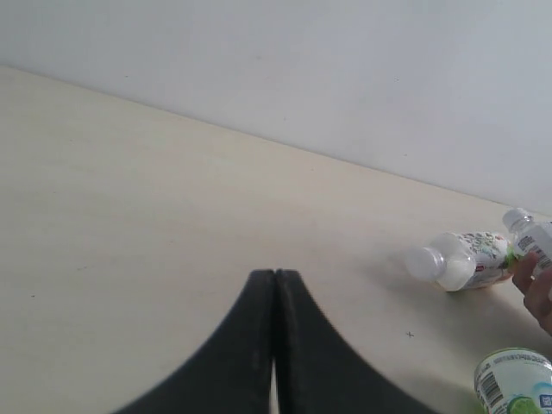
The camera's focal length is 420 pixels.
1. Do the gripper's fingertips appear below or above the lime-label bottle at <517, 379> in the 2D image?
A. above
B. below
A. above
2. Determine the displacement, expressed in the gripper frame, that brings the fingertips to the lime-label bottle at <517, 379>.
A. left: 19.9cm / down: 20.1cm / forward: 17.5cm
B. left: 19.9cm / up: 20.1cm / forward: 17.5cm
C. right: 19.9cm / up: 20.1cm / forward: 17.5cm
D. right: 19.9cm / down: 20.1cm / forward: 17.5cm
D. right: 19.9cm / down: 20.1cm / forward: 17.5cm
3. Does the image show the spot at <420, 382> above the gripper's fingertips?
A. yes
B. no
B. no
